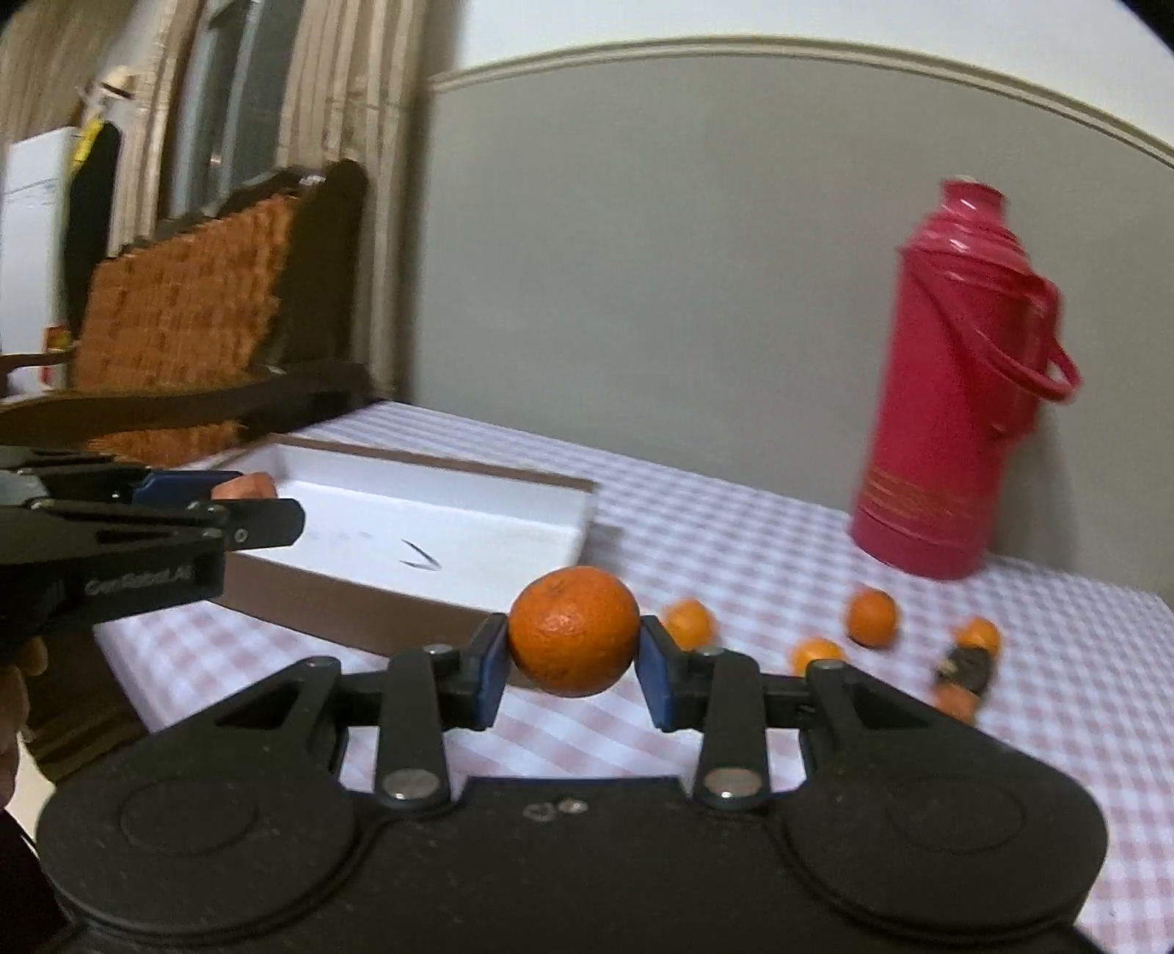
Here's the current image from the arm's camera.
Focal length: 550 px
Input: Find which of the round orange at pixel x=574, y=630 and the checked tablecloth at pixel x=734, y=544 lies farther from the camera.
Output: The checked tablecloth
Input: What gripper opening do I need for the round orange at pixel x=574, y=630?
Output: 1.3 inches
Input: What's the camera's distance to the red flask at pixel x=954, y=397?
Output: 14.7 inches
